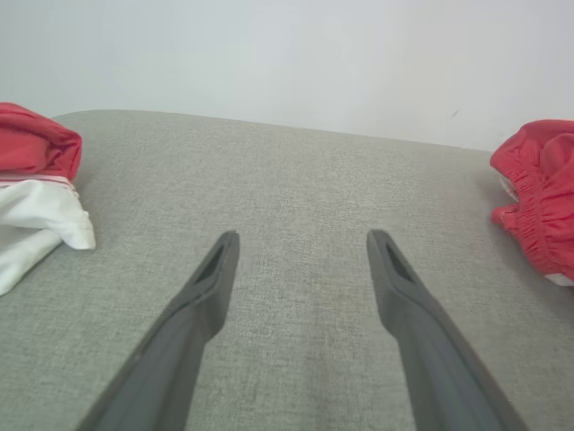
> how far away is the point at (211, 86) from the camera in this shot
55.7cm.
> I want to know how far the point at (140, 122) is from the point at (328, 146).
22.3cm.
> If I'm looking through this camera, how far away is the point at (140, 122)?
38.0cm.
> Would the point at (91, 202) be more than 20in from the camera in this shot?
No.
